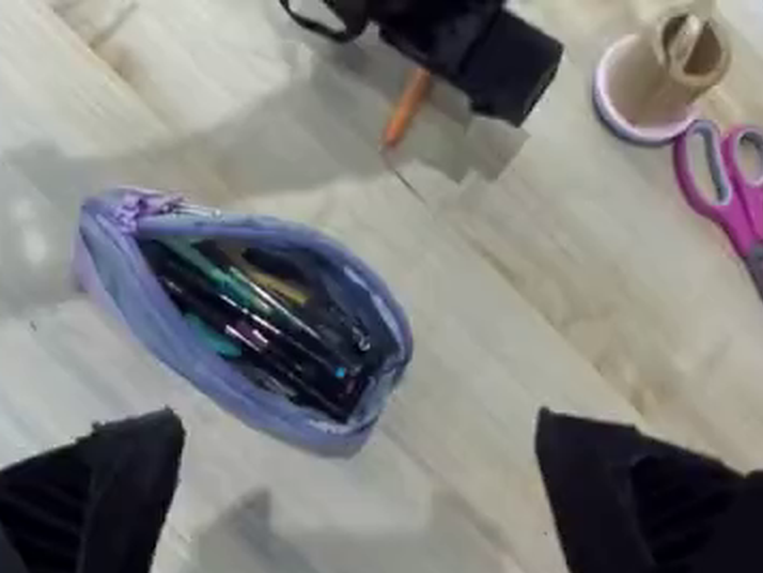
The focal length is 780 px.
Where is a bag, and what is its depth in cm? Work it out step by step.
Location: (152, 236)
Edges: (83, 215), (392, 389)
Size in pixels = √((392 - 83)² + (389 - 215)²) = 355 px
Physical size ≈ 20.2 cm
Depth = focal length × physical size / size in pixels = 780 × 20.2 / 355 = 44.4 cm
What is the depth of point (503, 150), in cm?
55.4
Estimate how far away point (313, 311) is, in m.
0.489
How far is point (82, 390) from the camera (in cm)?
49.4
